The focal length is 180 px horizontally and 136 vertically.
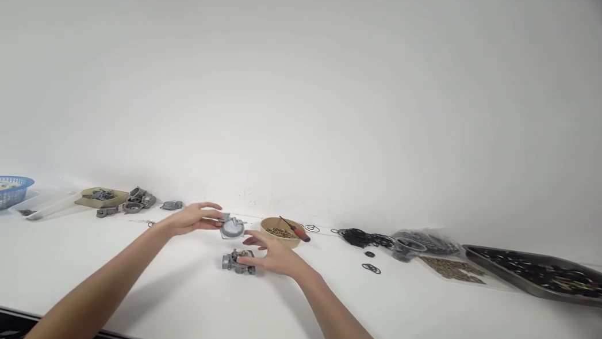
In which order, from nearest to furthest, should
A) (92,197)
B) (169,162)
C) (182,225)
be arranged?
(182,225)
(92,197)
(169,162)

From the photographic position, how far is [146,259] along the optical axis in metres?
0.233

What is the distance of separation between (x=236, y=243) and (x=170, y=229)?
0.275 meters

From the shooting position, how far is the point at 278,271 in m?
0.334

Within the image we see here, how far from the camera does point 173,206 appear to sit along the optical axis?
1.938 ft

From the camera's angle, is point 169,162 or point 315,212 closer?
point 315,212

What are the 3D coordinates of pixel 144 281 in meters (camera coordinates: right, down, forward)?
(-0.315, 0.314, 0.270)

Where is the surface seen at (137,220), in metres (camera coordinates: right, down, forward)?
(-0.547, 0.232, 0.459)

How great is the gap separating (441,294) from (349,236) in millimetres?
239

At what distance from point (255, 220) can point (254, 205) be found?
0.077 metres

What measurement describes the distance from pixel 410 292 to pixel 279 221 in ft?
1.242

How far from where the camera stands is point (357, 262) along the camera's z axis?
57.9cm

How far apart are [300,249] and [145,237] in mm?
455

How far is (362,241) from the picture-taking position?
0.681 meters

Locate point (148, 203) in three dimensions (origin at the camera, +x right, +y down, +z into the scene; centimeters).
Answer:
(-58.6, 17.6, 55.0)

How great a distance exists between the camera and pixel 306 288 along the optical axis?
0.314 meters

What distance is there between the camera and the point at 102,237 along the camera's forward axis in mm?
379

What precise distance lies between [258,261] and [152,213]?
0.495m

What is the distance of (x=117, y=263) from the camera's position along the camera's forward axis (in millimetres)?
192

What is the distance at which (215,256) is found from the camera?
1.344 feet

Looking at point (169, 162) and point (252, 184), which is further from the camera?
point (169, 162)

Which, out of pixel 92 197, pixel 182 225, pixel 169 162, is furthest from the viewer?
pixel 169 162
